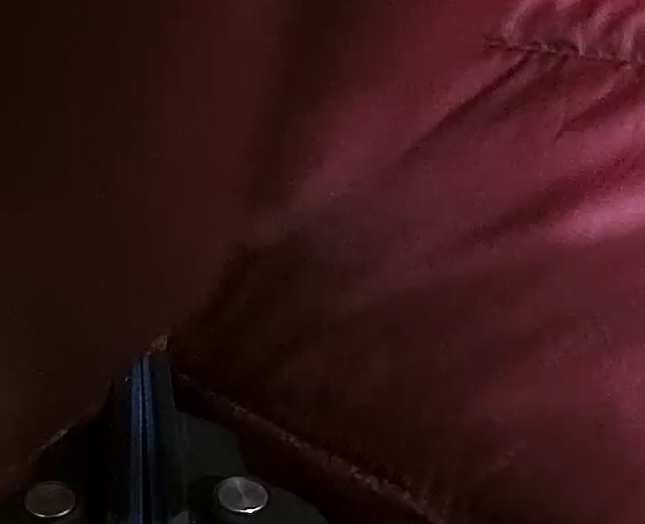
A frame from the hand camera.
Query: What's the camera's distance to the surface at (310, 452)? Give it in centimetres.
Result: Close to 10.9 cm.
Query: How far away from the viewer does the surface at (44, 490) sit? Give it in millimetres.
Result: Roughly 75 mm.
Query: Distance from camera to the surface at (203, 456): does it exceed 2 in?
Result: yes
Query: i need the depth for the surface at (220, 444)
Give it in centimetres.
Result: I'd estimate 9.5 cm.
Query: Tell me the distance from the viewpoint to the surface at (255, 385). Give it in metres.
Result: Looks like 0.118 m.
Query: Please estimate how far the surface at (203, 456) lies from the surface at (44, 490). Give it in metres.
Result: Roughly 0.026 m.
